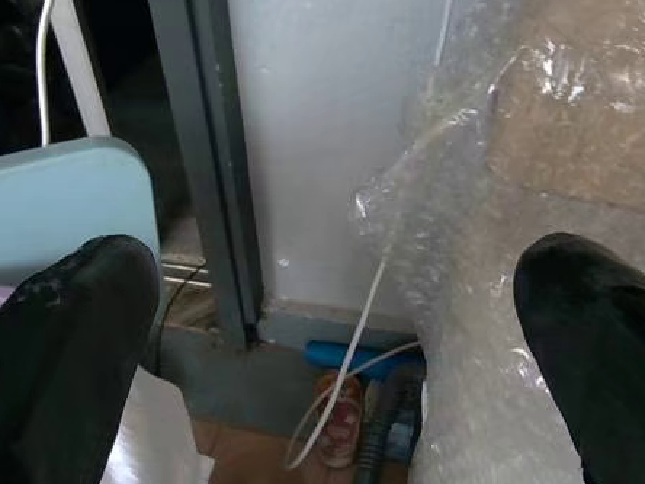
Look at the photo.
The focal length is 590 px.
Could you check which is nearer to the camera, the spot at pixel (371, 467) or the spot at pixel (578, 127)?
It looks like the spot at pixel (578, 127) is nearer.
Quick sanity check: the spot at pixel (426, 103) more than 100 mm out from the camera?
Yes.
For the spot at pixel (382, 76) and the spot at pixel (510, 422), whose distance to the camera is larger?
That would be the spot at pixel (382, 76).
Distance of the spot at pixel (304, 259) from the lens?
Roughly 979 mm.
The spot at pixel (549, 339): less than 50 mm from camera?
No.
